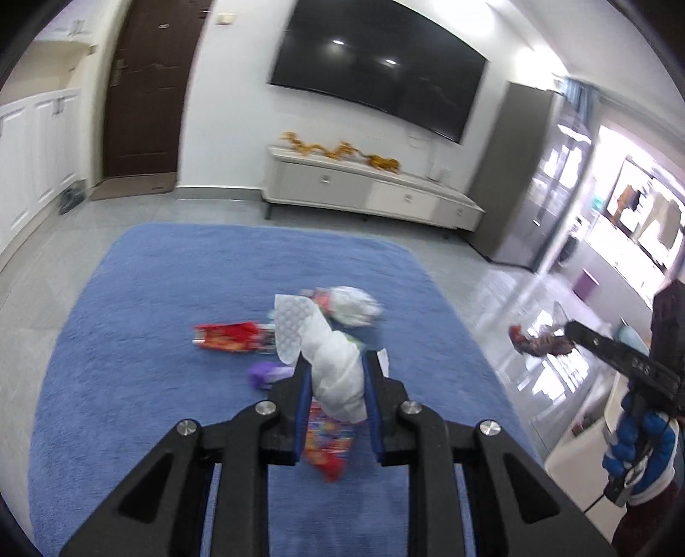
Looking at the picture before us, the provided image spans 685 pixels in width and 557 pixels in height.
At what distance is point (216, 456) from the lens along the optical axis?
62 millimetres

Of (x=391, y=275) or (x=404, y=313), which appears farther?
(x=391, y=275)

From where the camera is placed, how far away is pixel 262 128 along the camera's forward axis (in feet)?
4.51

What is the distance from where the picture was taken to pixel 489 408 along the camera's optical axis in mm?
278

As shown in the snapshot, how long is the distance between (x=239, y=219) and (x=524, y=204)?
2.14 meters

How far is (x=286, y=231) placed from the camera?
0.48 meters

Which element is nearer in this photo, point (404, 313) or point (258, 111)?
point (404, 313)

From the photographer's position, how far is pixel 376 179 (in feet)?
5.13

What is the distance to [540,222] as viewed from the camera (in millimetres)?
1916

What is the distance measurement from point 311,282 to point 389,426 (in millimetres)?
324

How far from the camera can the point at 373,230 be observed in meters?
1.77

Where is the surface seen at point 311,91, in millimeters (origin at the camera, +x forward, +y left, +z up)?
(1258, 164, 1193)

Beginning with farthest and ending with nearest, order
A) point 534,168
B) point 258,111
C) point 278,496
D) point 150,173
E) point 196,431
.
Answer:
point 150,173 > point 534,168 > point 258,111 > point 278,496 > point 196,431

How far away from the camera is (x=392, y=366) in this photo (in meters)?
0.30

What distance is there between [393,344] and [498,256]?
2162mm

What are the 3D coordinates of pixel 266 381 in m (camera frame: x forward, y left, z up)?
(0.230, 0.068, -0.087)

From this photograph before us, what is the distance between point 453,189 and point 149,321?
7.819ft
